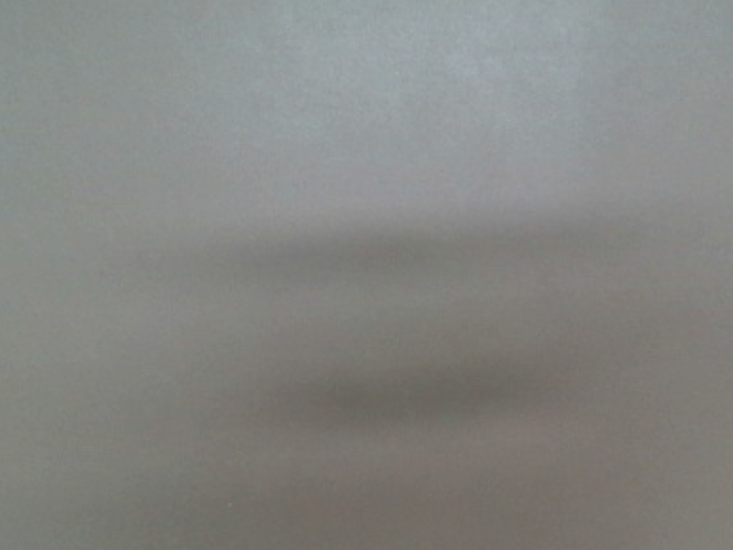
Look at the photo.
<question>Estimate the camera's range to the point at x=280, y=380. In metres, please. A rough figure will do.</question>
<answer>0.51 metres</answer>
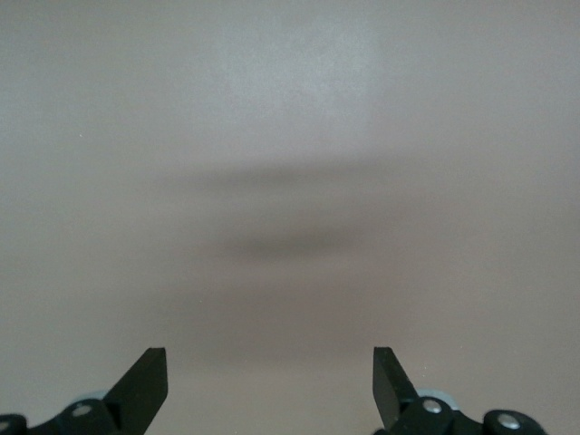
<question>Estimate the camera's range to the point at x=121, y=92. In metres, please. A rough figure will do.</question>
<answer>0.45 metres</answer>
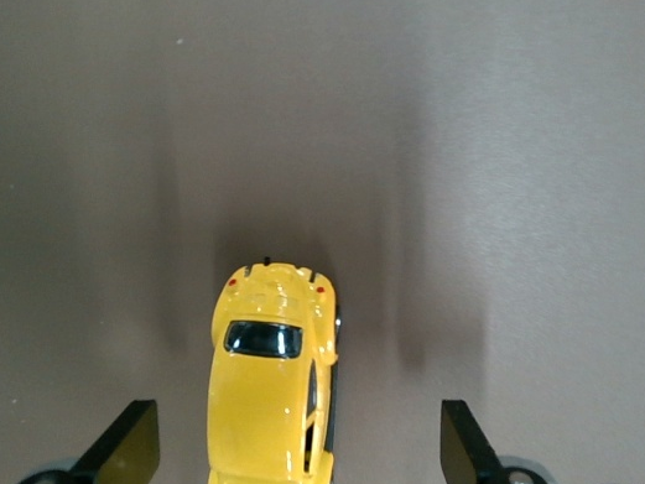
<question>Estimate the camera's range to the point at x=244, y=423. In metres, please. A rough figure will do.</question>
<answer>0.16 metres</answer>
